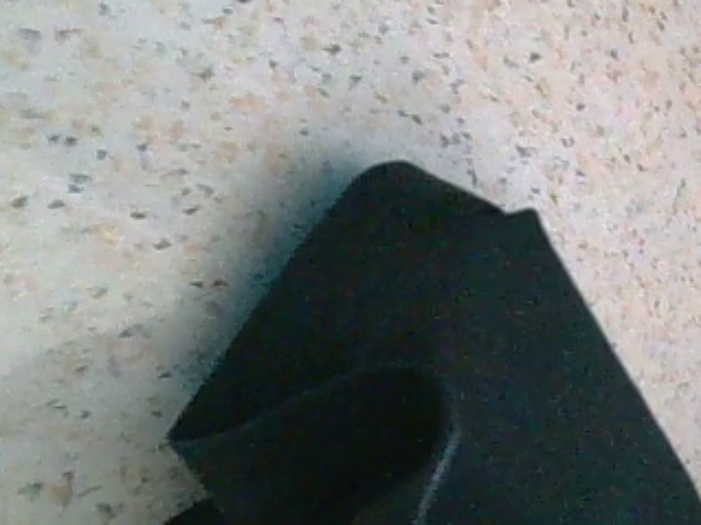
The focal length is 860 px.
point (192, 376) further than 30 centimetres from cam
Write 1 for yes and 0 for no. 0
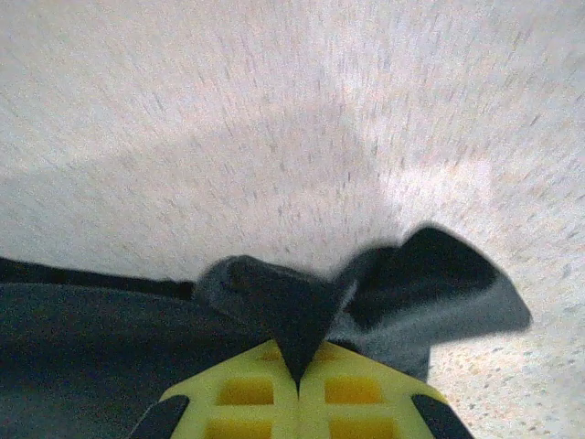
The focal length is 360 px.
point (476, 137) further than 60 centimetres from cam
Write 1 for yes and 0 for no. 0
